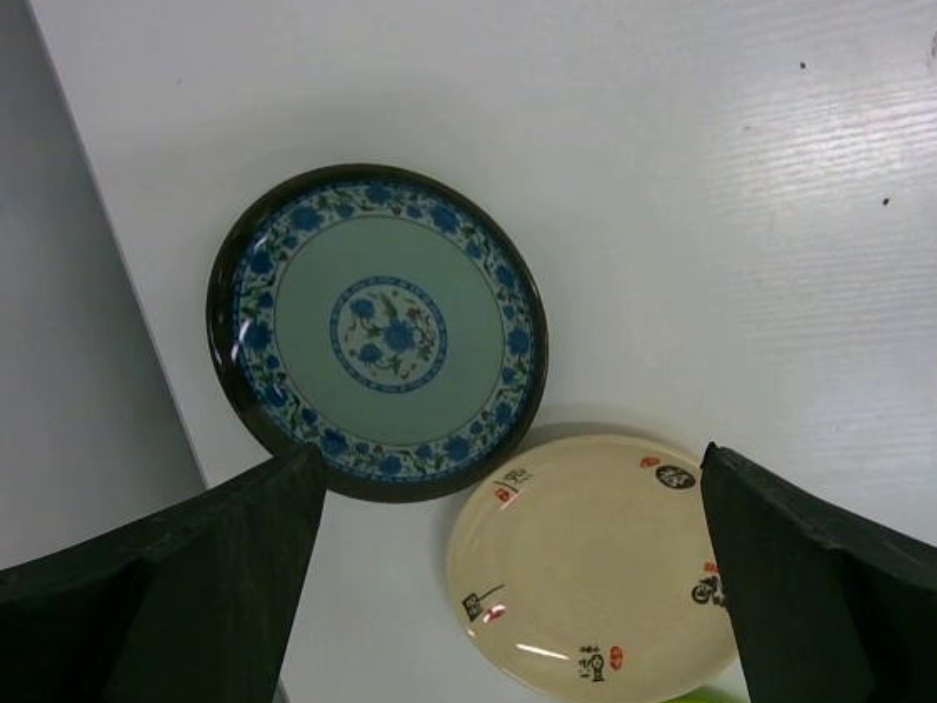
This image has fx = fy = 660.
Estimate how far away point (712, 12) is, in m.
0.24
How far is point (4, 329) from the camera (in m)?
0.30
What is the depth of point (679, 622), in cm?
32.8
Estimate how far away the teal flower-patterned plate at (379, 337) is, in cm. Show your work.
Physical size ≈ 15.0 cm
Edges: (229, 236), (529, 426)
Size in the image = √((529 - 229)² + (426 - 236)²) = 355 px
Distance from the camera = focal length · physical size / size in the image = 660 · 15.0 / 355 = 27.9 cm
